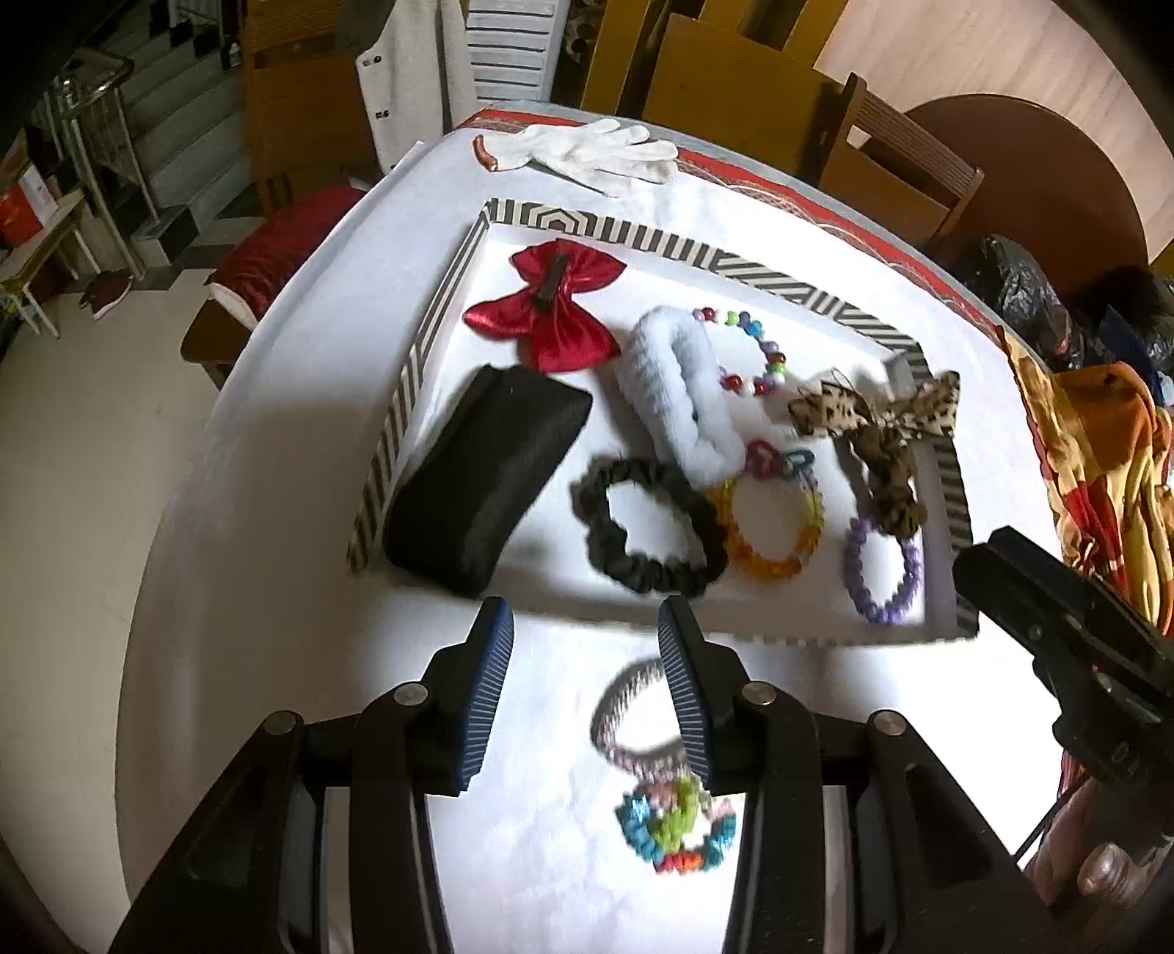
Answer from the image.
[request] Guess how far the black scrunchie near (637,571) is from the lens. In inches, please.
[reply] Approx. 7.4 in
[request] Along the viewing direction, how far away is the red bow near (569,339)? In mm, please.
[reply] Approx. 212 mm
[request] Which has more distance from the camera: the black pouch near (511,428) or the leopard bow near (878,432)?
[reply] The leopard bow
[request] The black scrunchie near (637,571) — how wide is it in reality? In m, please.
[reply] Approx. 0.061 m
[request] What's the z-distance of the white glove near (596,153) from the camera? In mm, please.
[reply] Approx. 322 mm
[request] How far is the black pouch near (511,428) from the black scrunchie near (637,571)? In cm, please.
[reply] Approx. 7.9 cm
